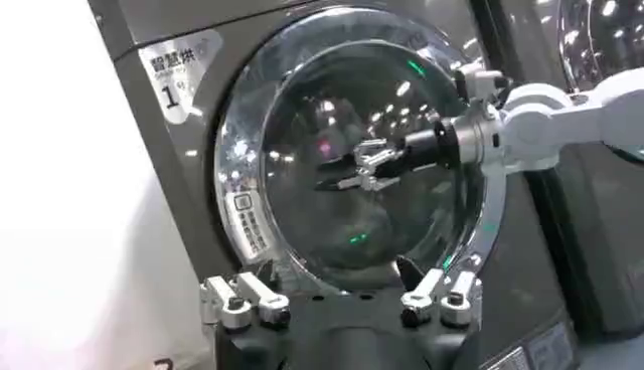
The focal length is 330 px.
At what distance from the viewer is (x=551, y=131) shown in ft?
1.253

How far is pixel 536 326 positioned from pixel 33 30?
1.588 metres

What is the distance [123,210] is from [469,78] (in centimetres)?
112.9

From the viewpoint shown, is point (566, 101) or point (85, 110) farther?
point (85, 110)

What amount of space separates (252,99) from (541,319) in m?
0.674

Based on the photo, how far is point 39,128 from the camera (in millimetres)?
1047

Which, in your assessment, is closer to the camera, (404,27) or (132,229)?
(404,27)

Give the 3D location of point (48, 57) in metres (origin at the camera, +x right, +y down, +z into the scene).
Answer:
(-0.873, -0.411, 1.061)

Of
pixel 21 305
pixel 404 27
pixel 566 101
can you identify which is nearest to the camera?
pixel 566 101

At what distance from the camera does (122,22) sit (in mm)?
485

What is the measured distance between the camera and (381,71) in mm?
577

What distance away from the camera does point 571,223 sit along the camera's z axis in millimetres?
653

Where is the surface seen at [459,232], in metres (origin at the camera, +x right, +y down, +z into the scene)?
(0.249, 0.085, 0.592)

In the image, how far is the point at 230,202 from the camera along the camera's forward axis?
0.487 meters

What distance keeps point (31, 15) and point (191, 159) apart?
3.397 ft

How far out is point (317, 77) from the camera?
551 mm

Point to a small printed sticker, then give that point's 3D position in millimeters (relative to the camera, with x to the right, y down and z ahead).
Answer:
(248, 223), at (-106, 56, 488)

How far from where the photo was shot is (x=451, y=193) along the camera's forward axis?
60.6cm
